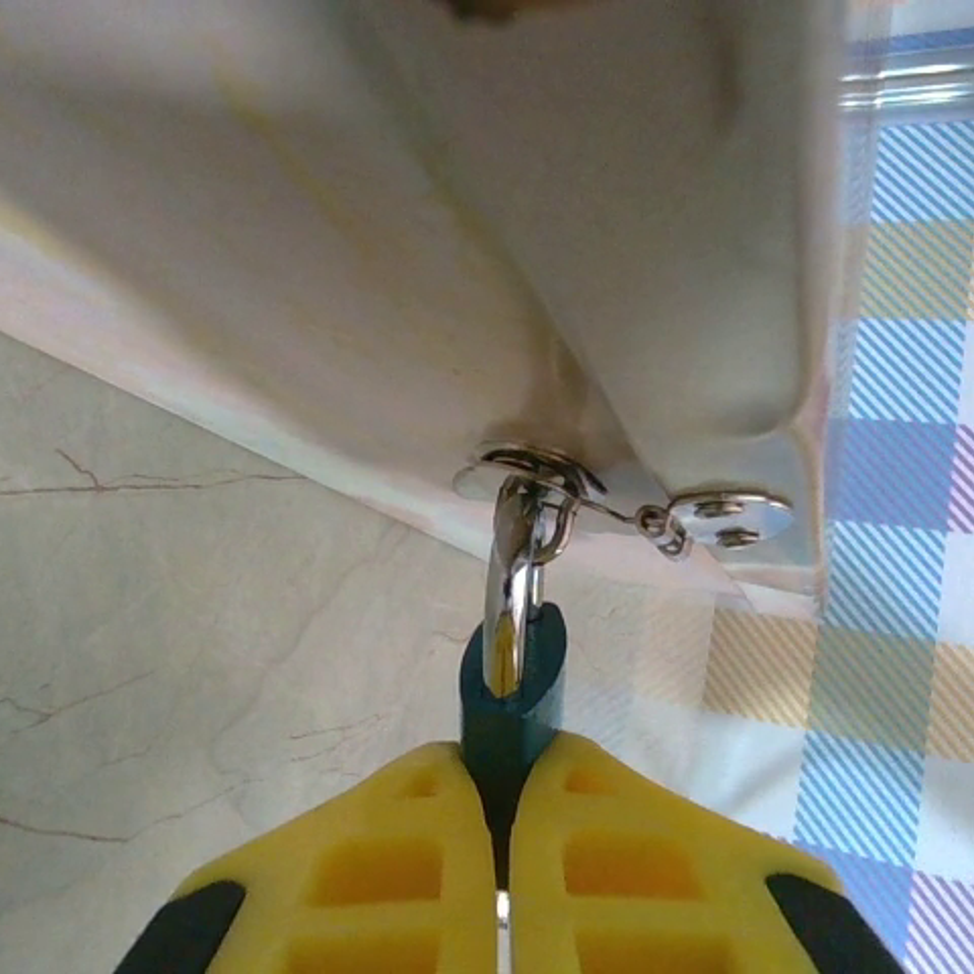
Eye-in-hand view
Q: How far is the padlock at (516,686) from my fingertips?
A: 17 mm
